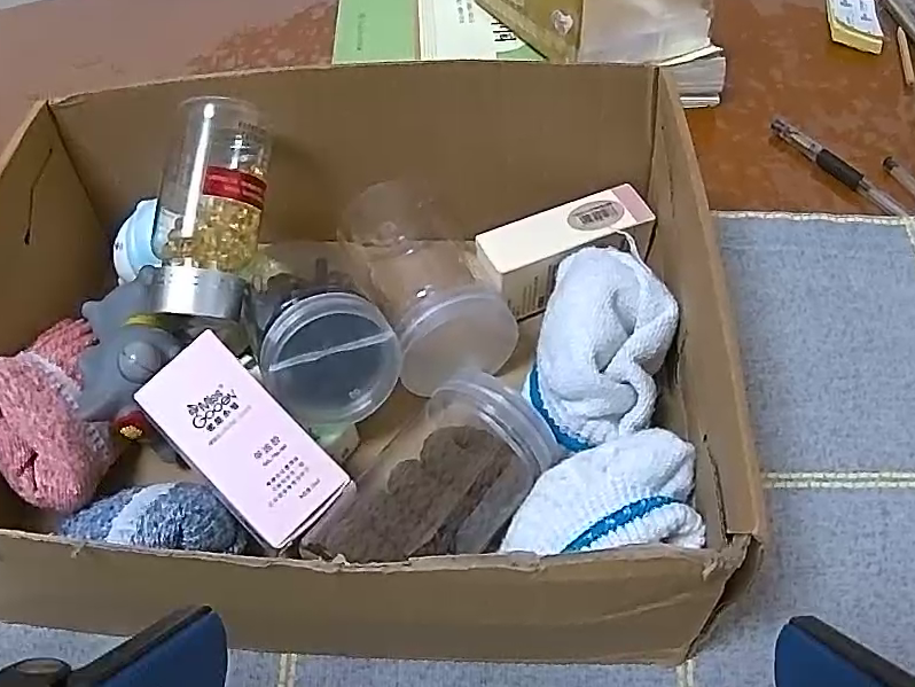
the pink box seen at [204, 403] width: 4 centimeters
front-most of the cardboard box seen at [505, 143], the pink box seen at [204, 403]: The pink box
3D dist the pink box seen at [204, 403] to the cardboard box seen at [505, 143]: 17 centimeters
